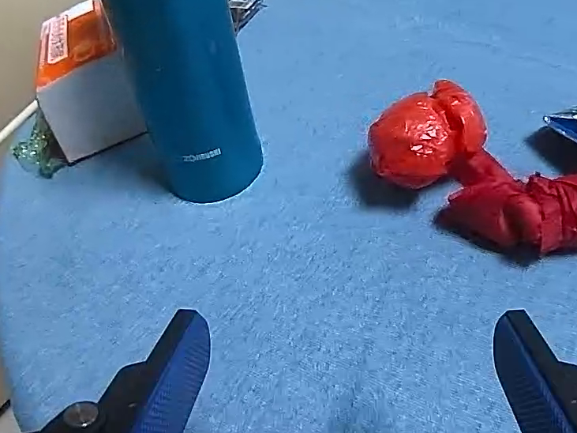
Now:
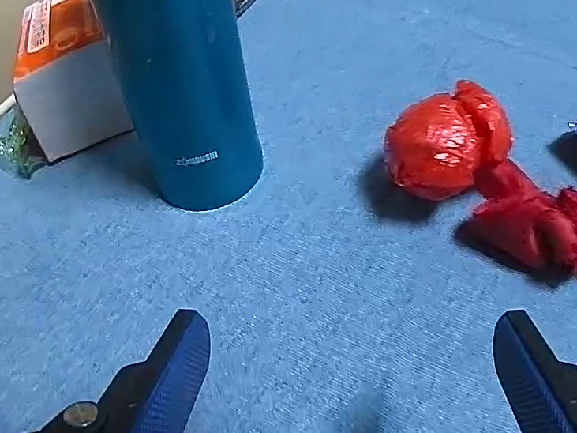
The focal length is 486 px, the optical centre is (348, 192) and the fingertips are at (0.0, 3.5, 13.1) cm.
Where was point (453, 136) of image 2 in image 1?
[427, 129]
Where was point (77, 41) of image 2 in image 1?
[93, 53]
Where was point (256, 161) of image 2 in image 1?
[256, 158]
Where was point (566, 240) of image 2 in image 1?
[532, 221]
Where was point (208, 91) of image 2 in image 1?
[211, 95]
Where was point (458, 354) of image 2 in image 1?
[435, 325]
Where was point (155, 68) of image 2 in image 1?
[163, 77]
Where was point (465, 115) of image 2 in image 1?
[440, 111]
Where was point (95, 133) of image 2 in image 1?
[111, 136]
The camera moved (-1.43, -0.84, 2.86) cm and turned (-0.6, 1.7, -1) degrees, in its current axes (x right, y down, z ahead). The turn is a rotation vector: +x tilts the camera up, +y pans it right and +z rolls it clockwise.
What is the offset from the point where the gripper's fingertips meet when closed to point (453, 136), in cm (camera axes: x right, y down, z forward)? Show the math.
In image 1: (427, 129)
Lens distortion: small
With the camera's turn undone = (427, 129) rotated by (0.6, -1.7, 1) degrees = (413, 125)
Disparity in x = 413 − 453 = -40 px
Pixels from centre = 413 − 348 = 65 px
Depth = (focal length × move right − pixels from centre × move ahead) / disparity = (486 × (-1.43) − 65 × 2.86) / (-40) = (-694.98 − 185.9) / (-40) = -880.88 / (-40) = 22.0 cm
Right of the camera ≈ 4.9 cm
Down from the camera ≈ -2.6 cm
From the fingertips = (right, down, depth) − fingertips = (4.9, -2.6, 22.0) − (0.0, 3.5, 13.1) = (4.9, -6.1, 8.9) cm
Would the fingertips close on that exact spot? no
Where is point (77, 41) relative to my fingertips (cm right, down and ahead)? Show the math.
In image 1: (93, 53)
Lens distortion: too large to triangulate
Depth by eye ≈ 25.0 cm
Right of the camera ≈ -16.3 cm
Down from the camera ≈ -9.1 cm
From the fingertips = (right, down, depth) − fingertips = (-16.3, -9.1, 25.0) − (0.0, 3.5, 13.1) = (-16.3, -12.6, 11.9) cm
Would the fingertips close on that exact spot? no
